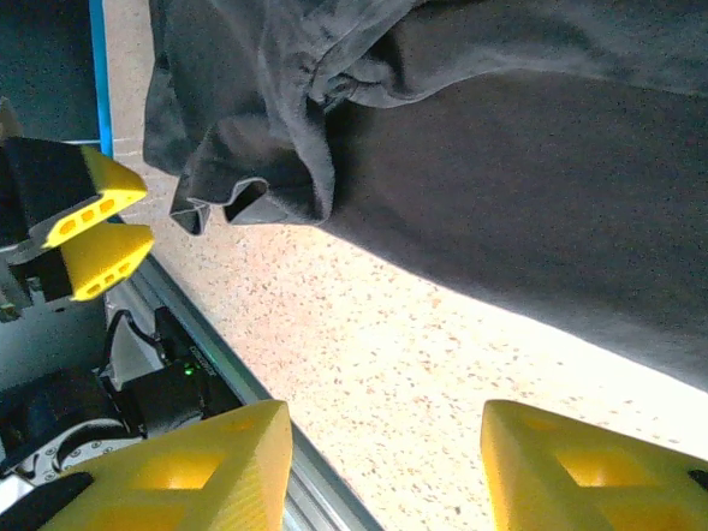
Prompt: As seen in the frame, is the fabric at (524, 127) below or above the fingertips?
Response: above

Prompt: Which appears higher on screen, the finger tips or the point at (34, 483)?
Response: the finger tips

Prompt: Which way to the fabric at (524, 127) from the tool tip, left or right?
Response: right

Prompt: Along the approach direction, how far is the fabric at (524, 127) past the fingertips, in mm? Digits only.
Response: 102

